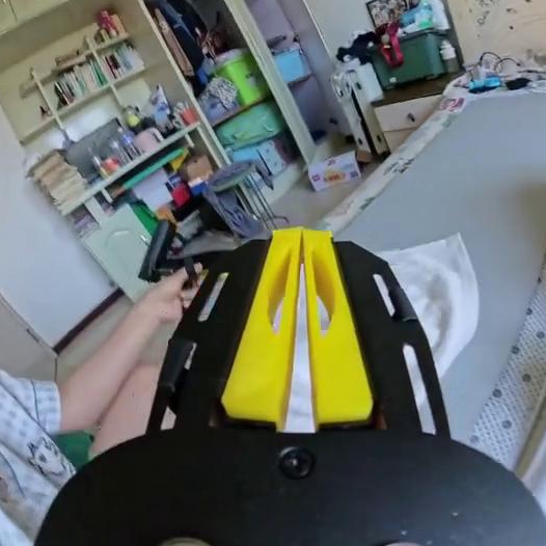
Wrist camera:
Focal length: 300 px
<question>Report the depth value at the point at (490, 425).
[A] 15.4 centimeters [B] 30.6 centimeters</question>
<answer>B</answer>
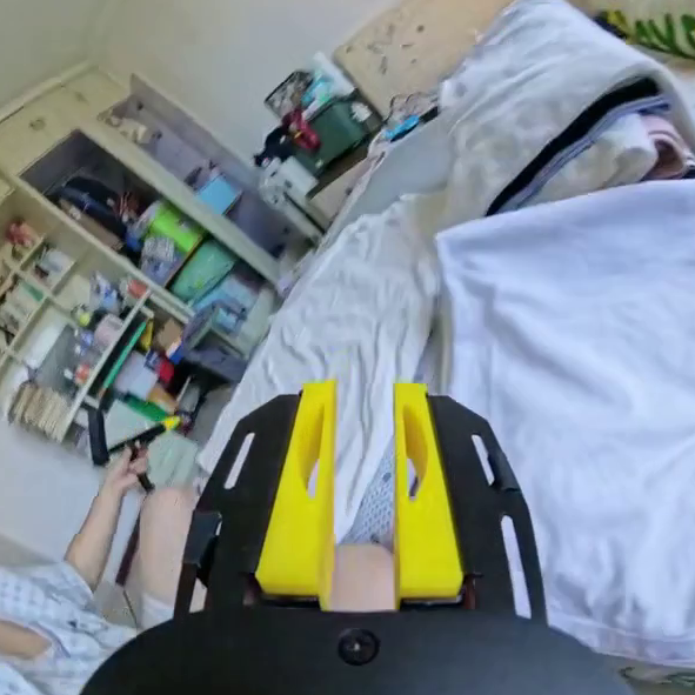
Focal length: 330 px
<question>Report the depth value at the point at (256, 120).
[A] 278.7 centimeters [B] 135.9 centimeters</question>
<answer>A</answer>
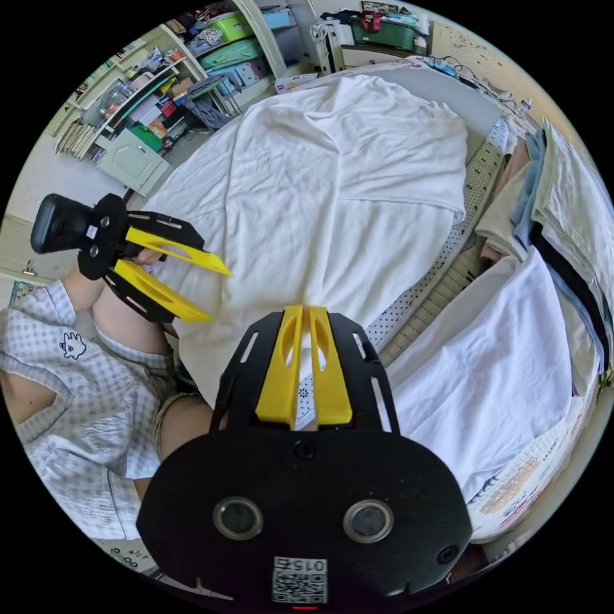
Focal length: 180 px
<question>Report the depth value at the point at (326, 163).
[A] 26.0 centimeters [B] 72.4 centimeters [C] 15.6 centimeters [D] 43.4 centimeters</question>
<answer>A</answer>
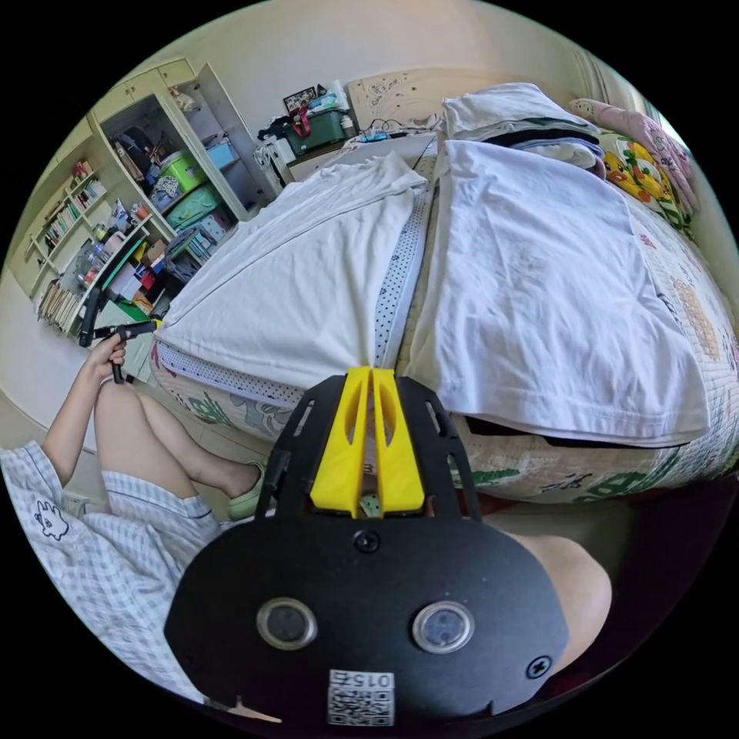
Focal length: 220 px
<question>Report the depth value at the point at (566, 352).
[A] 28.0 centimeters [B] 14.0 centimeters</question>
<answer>B</answer>
